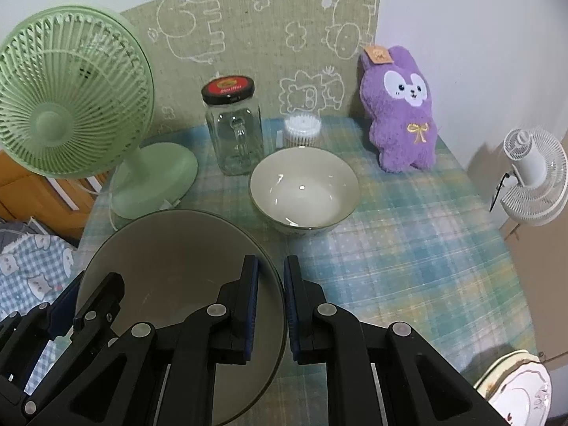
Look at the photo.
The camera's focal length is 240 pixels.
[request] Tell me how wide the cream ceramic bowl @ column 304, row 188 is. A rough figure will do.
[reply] about 116 mm
